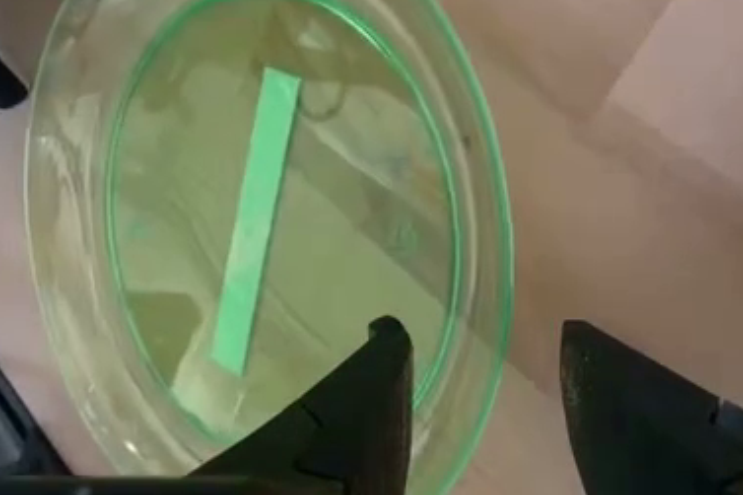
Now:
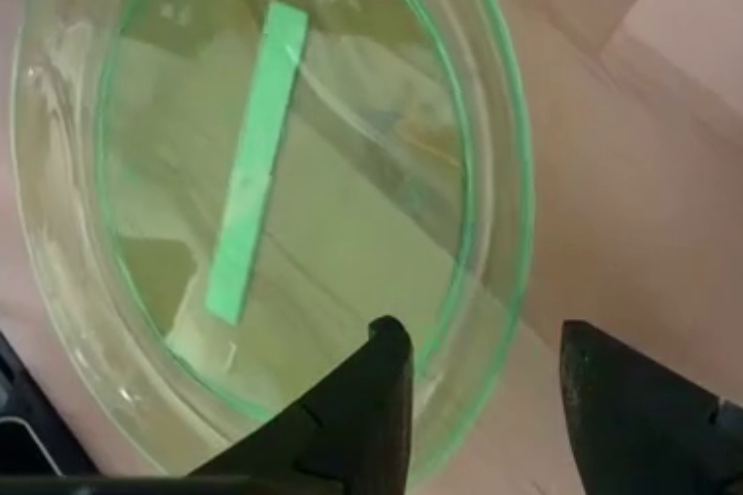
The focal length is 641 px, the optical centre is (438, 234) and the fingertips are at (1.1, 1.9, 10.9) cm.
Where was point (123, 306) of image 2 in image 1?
[129, 359]
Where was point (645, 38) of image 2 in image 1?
[631, 108]
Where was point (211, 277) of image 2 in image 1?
[216, 328]
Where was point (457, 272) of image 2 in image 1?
[449, 321]
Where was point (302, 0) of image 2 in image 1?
[298, 68]
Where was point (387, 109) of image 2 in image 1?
[377, 166]
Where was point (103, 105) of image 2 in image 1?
[110, 169]
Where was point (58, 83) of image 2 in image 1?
[68, 152]
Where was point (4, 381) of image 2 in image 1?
[17, 439]
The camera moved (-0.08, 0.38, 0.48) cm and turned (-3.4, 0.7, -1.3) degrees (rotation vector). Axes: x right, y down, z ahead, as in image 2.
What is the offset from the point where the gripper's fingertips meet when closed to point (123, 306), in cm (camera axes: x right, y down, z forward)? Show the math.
In image 1: (129, 359)
Lens distortion: small
Without the rotation = (129, 359) rotated by (3.4, -0.7, 1.3) degrees = (120, 313)
Shift in y = 313 - 306 = 7 px, too small to triangulate
Depth ~ 19.0 cm
Right of the camera = (x - centre x) * depth / focal length = (123 - 438) * 19.0 / 641 = -9.3 cm
Down from the camera = (y - centre y) * depth / focal length = (306 - 234) * 19.0 / 641 = 2.1 cm
Offset = (right, down, depth) - fingertips = (-9.3, 2.1, 19.0) - (1.1, 1.9, 10.9) = (-10.4, 0.2, 8.1) cm
Is that point where the fingertips would close? no
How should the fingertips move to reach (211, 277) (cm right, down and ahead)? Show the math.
In image 1: (216, 328)
Lens distortion: small
Without the rotation = (216, 328) rotated by (3.4, -0.7, 1.3) degrees = (207, 285)
Shift in y = 285 - 277 = 8 px, too small to triangulate
Depth ~ 16.8 cm
Right of the camera = (x - centre x) * depth / focal length = (211 - 438) * 16.8 / 641 = -5.9 cm
Down from the camera = (y - centre y) * depth / focal length = (277 - 234) * 16.8 / 641 = 1.1 cm
Offset = (right, down, depth) - fingertips = (-5.9, 1.1, 16.8) - (1.1, 1.9, 10.9) = (-7.0, -0.8, 5.9) cm
Is that point where the fingertips would close? no
